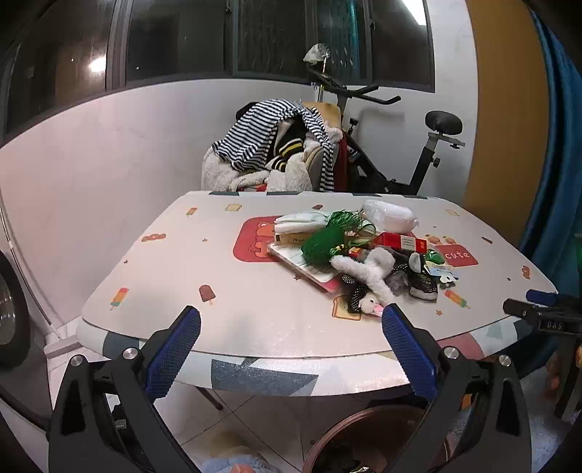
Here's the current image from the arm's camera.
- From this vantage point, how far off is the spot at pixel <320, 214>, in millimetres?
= 389
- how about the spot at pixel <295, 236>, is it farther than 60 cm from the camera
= no
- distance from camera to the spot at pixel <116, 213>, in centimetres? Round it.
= 82
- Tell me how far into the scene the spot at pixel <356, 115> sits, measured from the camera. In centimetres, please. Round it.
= 134
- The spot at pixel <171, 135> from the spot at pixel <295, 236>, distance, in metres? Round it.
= 0.93
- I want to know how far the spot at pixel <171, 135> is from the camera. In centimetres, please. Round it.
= 89
